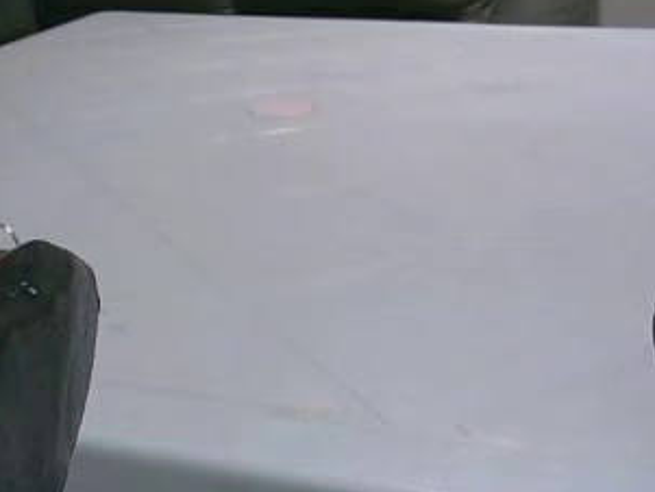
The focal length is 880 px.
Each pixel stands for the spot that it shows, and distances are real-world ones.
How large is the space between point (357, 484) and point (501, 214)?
8.54 inches

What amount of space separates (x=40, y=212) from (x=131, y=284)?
4.21 inches

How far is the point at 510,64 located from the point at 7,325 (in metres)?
0.725

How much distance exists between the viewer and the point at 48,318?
8.3 centimetres

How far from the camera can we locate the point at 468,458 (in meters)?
0.252

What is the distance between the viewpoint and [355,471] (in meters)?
0.251

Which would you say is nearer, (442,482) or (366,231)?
(442,482)

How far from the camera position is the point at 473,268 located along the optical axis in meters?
0.376

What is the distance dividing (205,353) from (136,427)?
0.155 ft

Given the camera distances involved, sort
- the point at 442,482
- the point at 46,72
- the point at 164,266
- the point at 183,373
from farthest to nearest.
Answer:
the point at 46,72 → the point at 164,266 → the point at 183,373 → the point at 442,482

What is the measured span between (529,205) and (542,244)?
2.05 inches

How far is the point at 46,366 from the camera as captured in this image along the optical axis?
0.083m

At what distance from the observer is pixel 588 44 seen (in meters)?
0.816

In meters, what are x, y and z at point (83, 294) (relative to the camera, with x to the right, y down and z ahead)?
(-0.027, 0.005, 0.097)

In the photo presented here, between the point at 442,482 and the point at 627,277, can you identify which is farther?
the point at 627,277

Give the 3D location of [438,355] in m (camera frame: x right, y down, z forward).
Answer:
(0.038, 0.038, 0.308)

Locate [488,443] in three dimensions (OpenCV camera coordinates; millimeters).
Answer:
(47, 57, 259)

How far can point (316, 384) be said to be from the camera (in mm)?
295

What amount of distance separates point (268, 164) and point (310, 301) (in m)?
0.186

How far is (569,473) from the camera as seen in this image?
243mm

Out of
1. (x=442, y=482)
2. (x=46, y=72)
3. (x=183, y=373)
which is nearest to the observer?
(x=442, y=482)

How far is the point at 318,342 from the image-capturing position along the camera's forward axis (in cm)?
32.0

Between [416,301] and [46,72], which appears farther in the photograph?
[46,72]
